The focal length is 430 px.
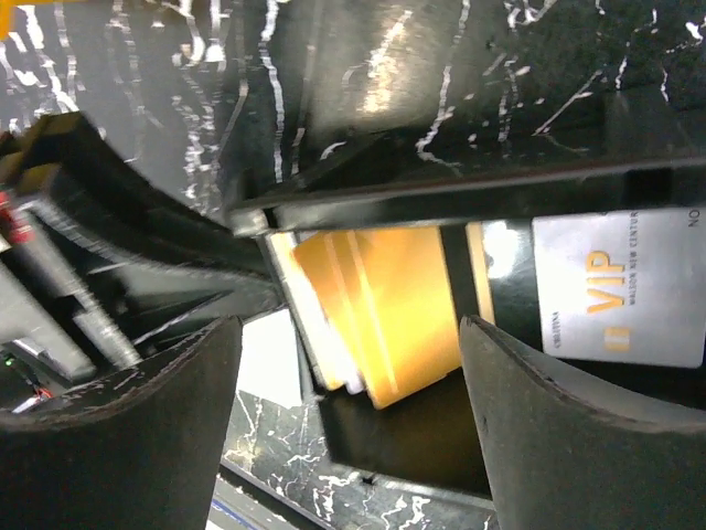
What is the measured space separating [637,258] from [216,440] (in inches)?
6.15

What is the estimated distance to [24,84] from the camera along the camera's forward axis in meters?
0.264

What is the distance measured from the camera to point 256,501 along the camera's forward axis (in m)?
0.431

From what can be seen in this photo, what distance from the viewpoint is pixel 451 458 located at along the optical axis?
0.524 ft

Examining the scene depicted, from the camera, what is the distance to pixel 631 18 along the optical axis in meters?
0.127

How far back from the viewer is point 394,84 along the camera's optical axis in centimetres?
16.7

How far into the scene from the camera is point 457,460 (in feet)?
0.520

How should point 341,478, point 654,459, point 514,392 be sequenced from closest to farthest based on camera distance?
point 654,459, point 514,392, point 341,478

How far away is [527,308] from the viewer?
0.621ft

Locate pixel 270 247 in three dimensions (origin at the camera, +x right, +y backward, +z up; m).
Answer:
(-0.035, -0.177, 0.009)

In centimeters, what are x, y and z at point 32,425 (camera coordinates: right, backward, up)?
(-4.2, -5.5, -2.0)

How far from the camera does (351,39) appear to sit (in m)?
0.165

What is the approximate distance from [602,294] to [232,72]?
185 millimetres

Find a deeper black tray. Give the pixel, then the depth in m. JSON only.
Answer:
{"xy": [441, 199], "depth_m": 0.096}

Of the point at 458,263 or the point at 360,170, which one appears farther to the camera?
the point at 458,263

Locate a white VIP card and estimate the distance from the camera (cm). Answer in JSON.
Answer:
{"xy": [618, 287], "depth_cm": 16.5}

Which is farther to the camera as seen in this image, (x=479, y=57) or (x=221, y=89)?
(x=221, y=89)

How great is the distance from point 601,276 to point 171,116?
0.218 metres

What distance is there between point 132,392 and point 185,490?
0.032 m
